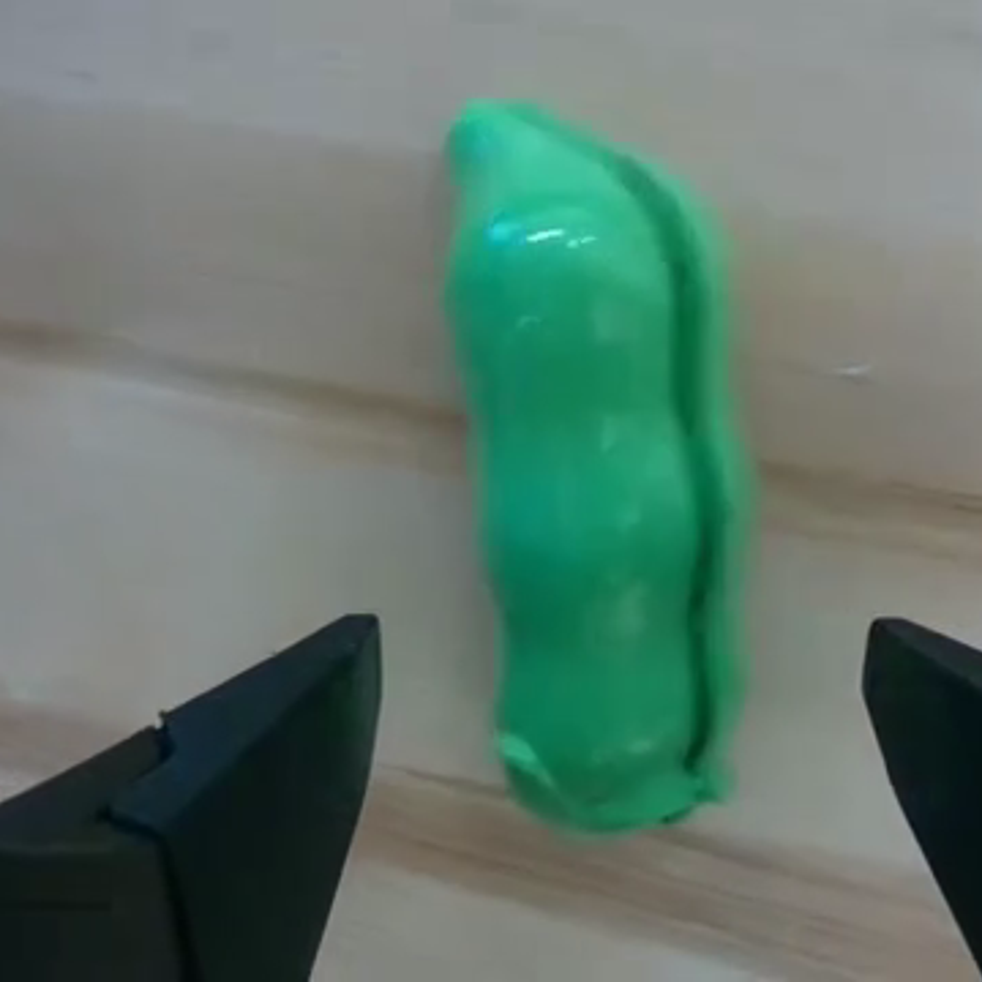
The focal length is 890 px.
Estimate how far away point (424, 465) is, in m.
0.13
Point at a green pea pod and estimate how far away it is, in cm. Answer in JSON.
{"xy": [598, 465], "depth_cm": 10.3}
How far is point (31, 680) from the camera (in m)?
0.14
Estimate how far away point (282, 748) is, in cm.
7.6
